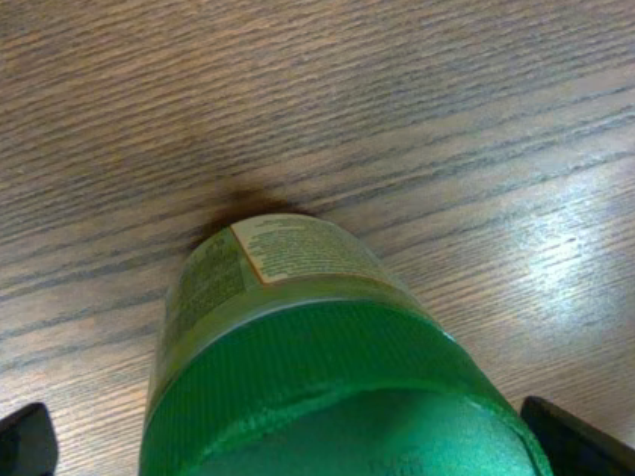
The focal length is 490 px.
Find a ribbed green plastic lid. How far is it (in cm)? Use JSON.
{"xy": [336, 422], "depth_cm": 6.2}
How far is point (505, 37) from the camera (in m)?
0.134
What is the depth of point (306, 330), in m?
0.074
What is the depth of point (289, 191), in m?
0.139
